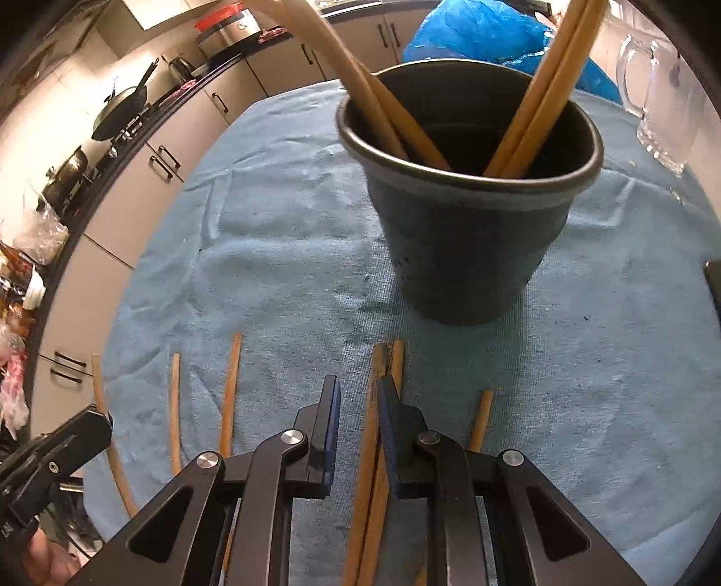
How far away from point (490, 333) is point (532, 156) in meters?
0.09

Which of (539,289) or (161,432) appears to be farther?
(161,432)

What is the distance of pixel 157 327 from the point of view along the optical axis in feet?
0.67

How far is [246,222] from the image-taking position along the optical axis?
8.51 inches

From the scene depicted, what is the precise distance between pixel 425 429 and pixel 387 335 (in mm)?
65

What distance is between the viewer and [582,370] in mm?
106

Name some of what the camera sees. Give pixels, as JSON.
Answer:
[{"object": "clear glass mug", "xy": [662, 100]}]

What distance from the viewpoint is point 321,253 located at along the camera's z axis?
17.7 centimetres

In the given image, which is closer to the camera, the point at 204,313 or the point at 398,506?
the point at 398,506

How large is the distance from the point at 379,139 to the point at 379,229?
93 millimetres

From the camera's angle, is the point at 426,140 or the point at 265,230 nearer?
the point at 426,140

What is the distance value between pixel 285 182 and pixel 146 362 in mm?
204

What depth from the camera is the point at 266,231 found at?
0.20m

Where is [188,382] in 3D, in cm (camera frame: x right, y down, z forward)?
(-12.1, 5.0, 17.0)

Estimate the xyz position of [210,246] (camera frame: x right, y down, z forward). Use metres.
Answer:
(-0.130, -0.059, 0.219)

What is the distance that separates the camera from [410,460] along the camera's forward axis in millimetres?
73

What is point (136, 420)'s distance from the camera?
17.2 centimetres

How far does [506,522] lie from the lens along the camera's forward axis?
4.8 centimetres
